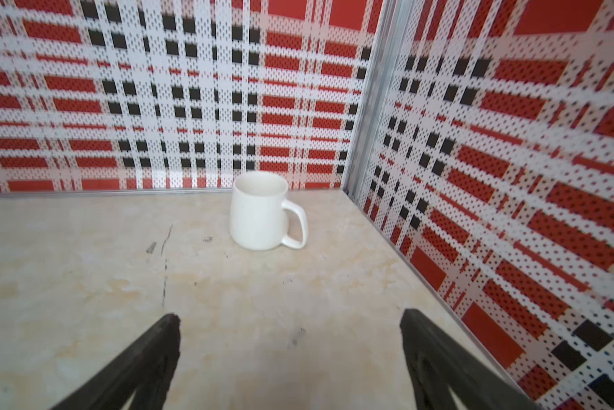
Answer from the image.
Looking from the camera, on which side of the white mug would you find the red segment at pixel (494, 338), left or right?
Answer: right
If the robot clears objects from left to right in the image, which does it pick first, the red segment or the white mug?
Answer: the white mug
